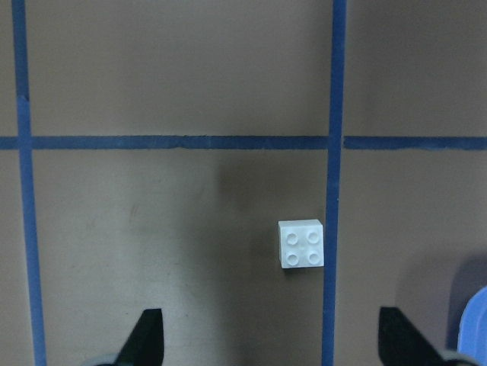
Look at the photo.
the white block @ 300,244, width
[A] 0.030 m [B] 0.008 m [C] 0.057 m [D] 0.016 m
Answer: [A] 0.030 m
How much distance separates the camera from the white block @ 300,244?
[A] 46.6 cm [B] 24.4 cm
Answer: [B] 24.4 cm
